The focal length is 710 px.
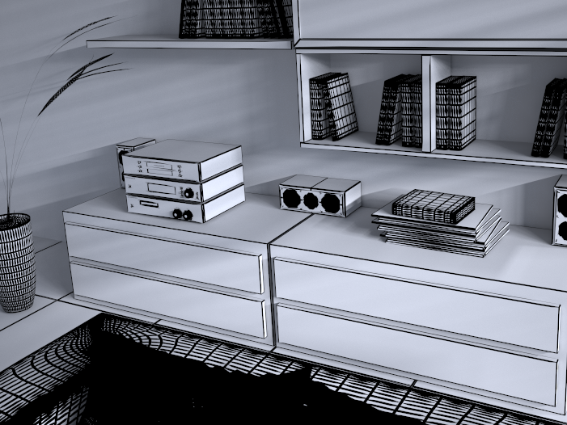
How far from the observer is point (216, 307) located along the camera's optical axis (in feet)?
10.0

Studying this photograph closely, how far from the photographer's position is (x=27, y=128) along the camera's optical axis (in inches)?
164

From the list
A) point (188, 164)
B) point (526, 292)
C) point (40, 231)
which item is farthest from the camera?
point (40, 231)

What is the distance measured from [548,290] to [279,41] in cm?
139

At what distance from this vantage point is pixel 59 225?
429cm

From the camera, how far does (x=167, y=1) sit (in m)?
3.40

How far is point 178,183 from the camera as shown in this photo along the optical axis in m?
3.09

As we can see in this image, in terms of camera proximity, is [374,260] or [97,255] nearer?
[374,260]

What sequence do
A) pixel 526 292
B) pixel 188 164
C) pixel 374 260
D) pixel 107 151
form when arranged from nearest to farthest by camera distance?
pixel 526 292
pixel 374 260
pixel 188 164
pixel 107 151

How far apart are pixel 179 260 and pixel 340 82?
1018 millimetres

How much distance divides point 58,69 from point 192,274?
5.22 ft

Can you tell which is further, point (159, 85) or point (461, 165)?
point (159, 85)

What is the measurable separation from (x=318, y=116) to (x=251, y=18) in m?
0.50

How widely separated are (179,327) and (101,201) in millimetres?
768

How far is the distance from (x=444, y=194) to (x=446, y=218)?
0.21 meters

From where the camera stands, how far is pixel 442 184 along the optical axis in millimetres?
2982

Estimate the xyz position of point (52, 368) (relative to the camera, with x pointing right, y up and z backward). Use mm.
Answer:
(-577, -388, -1844)

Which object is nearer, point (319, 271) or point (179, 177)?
point (319, 271)

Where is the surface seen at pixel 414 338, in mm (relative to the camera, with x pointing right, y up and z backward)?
(473, -454, -2610)

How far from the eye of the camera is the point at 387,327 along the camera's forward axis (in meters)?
2.66

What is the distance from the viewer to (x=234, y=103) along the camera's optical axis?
3.39 meters

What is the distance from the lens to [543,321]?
2.34 metres

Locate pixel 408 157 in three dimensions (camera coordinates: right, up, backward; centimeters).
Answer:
(54, 23, -302)
